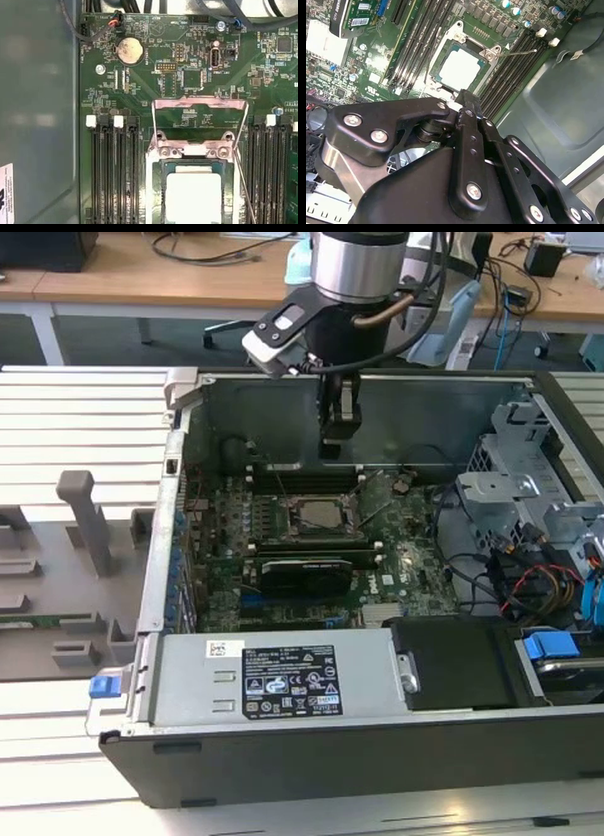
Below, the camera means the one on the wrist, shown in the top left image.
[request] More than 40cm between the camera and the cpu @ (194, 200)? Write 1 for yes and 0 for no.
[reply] 0
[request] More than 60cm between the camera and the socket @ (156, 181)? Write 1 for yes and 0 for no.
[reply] 0
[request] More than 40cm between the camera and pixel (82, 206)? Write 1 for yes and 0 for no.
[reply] 0
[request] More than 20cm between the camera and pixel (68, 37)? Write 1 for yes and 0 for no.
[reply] 1
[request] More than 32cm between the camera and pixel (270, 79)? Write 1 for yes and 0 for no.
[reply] 0
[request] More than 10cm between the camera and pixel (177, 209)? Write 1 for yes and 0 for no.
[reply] 1
